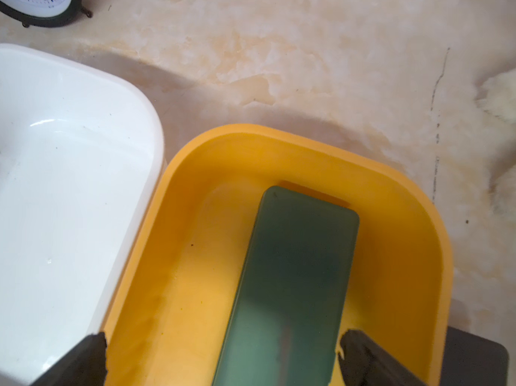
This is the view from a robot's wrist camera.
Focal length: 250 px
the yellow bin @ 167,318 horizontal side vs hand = left
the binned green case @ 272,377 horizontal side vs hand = right
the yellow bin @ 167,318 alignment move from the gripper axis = left: 4.2 cm, down: 6.5 cm
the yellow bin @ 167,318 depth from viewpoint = 19.0 cm
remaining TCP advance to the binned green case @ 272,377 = 3.6 cm
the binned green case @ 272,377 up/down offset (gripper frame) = down: 7.1 cm
